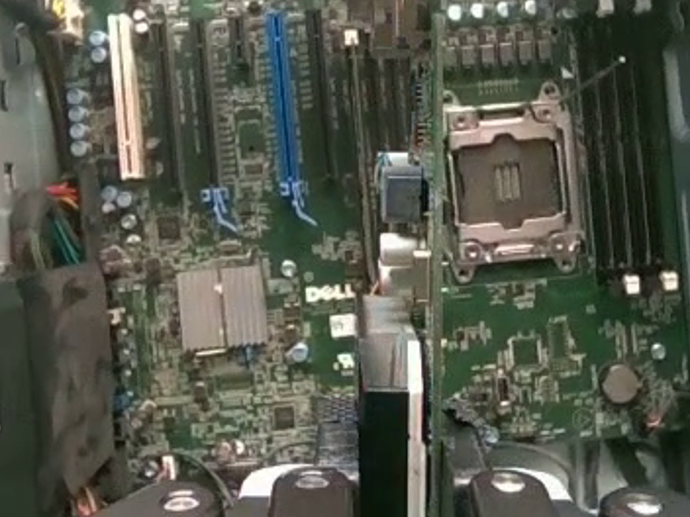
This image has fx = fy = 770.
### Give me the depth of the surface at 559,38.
0.407 m

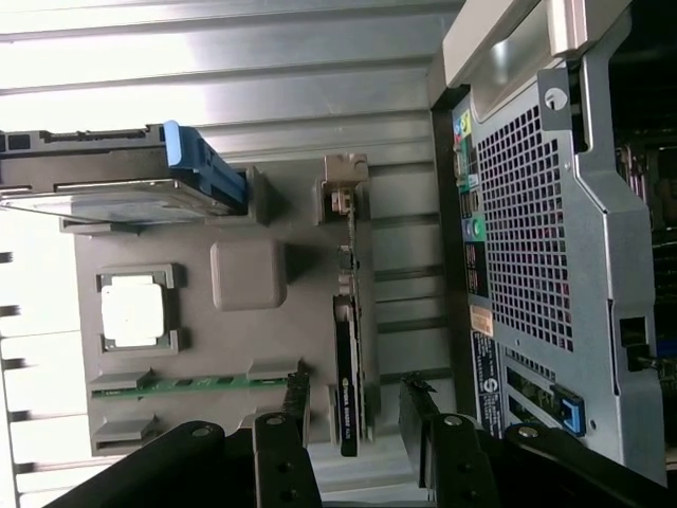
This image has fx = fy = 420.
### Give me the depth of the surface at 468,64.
0.230 m

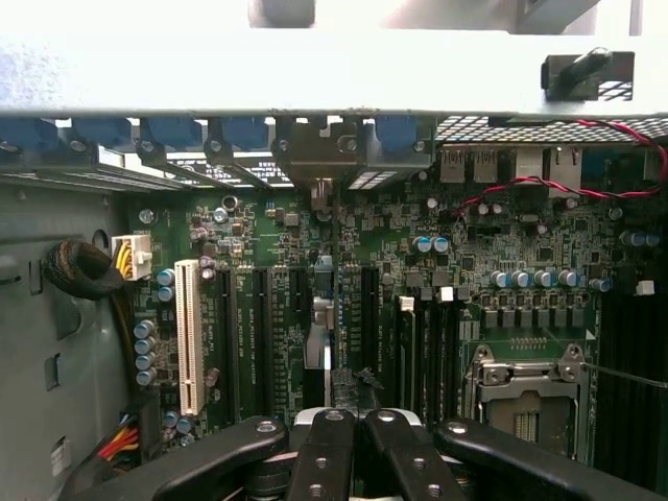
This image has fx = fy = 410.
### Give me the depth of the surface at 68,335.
0.188 m

